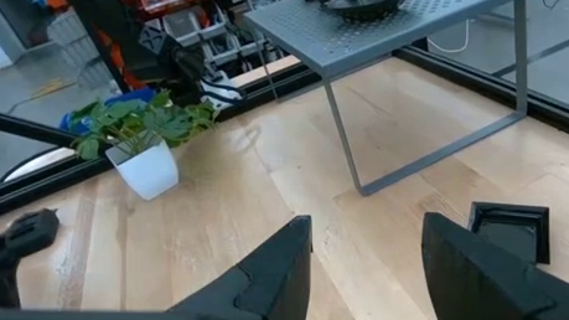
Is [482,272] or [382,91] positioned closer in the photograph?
[482,272]

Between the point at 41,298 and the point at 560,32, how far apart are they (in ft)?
9.794

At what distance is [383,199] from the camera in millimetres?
414

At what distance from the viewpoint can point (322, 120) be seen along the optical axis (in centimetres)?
59.5

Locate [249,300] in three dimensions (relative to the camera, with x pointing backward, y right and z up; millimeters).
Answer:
(-61, -5, -21)

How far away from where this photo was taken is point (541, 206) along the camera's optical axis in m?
0.322

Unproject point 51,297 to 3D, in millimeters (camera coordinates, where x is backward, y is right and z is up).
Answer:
(-455, -249, -147)

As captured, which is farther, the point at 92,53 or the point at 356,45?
the point at 92,53

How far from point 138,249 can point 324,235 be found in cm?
22.1

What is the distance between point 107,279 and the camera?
17.66 inches

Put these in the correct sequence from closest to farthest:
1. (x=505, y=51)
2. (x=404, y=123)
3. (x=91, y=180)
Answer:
(x=404, y=123)
(x=91, y=180)
(x=505, y=51)

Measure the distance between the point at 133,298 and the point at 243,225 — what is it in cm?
13.0

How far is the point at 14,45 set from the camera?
4.467 metres

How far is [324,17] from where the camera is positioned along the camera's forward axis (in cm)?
47.2

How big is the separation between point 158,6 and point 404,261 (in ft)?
6.972

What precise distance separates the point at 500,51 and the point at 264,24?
7.930 feet

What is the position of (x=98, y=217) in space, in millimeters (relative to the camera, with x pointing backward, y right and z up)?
(-561, -247, -77)

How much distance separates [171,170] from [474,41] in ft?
8.818

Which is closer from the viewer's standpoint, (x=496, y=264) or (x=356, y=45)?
(x=496, y=264)

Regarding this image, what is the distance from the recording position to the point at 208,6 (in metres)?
2.193

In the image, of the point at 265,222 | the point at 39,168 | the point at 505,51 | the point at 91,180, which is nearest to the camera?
the point at 265,222

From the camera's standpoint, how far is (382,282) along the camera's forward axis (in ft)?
1.089

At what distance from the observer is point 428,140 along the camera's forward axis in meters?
0.473
